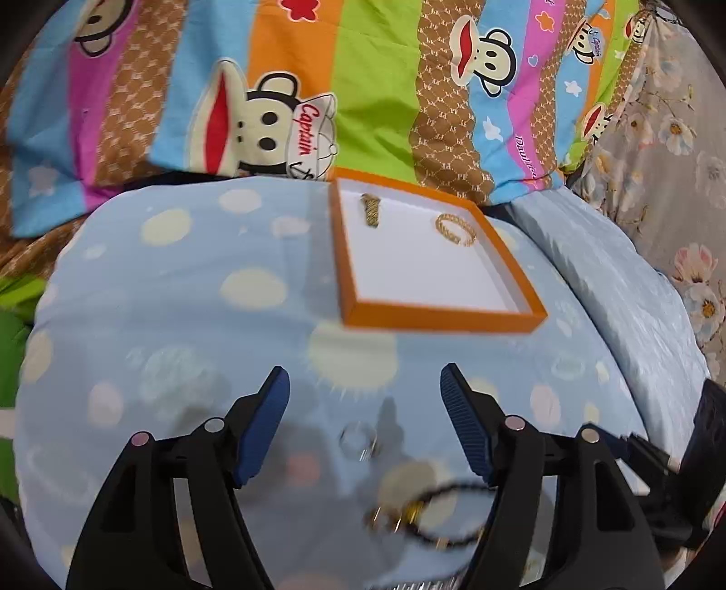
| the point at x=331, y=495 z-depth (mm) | 123 |
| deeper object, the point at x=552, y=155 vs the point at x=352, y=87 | point at x=552, y=155 |
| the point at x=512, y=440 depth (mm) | 65 |
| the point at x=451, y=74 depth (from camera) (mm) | 390 |
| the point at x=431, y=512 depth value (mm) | 127 |
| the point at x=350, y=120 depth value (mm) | 357 |
